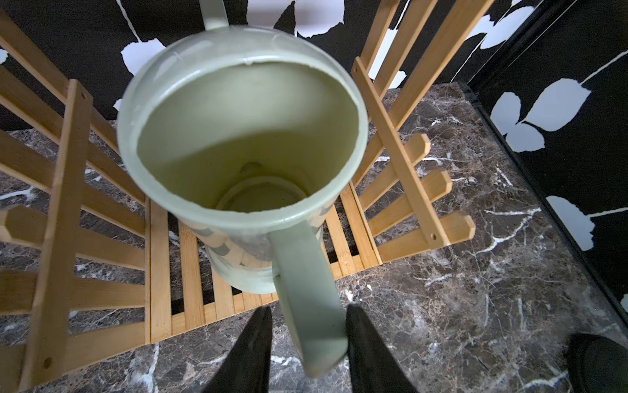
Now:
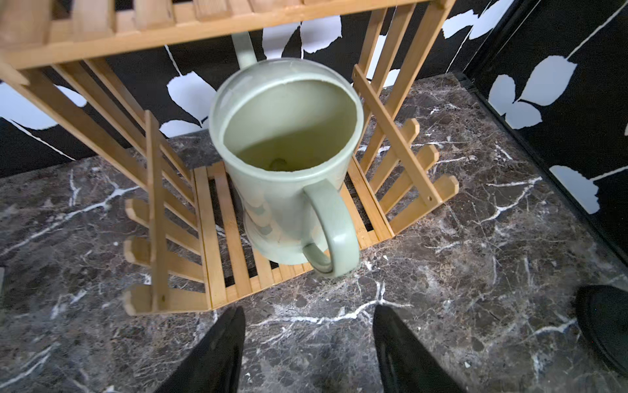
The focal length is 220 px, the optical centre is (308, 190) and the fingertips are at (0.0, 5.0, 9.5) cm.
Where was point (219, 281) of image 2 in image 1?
[165, 307]
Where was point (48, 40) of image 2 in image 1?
out of view
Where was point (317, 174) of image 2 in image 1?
[289, 219]
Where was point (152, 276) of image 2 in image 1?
[30, 330]
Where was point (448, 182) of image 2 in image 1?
[461, 223]
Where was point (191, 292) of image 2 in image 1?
[117, 328]
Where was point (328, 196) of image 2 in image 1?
[302, 252]
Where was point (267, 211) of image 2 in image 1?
[217, 233]
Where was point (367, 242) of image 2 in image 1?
[350, 269]
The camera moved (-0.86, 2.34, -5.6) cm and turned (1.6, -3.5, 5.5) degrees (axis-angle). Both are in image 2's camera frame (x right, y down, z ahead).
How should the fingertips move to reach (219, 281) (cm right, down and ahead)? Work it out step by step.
Match in image 1: (165, 307)
Lens distortion: small
Corrected for the turn = (165, 307) rotated by (-1.6, 3.5, -5.5) degrees = (193, 323)
Shift in y = 323 - 281 = 42 px
Pixels from centre = 323 - 190 = 133 px
Depth = (focal length * move down - pixels from centre * move ahead) / shift = (220 * 2.34 - 133 * (-5.6)) / 42 = (514.8 - (-744.8)) / 42 = 1259.6 / 42 = 30.0 cm
Right of the camera ~ -12.1 cm
Down from the camera ~ 11.6 cm
From the fingertips = (right, down, depth) - fingertips = (-12.1, 11.6, 30.0) - (0.0, 5.0, 9.5) = (-12.1, 6.6, 20.5) cm
Is that point where the fingertips would close? no
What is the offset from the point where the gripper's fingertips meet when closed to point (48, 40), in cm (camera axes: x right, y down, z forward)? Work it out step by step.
Match in image 1: out of view, so can't triangulate
Depth ~ 10.8 cm
Right of the camera ~ -12.9 cm
Down from the camera ~ -6.9 cm
From the fingertips = (right, down, depth) - fingertips = (-12.9, -6.9, 10.8) - (0.0, 5.0, 9.5) = (-12.9, -11.9, 1.3) cm
Is that point where the fingertips would close? no
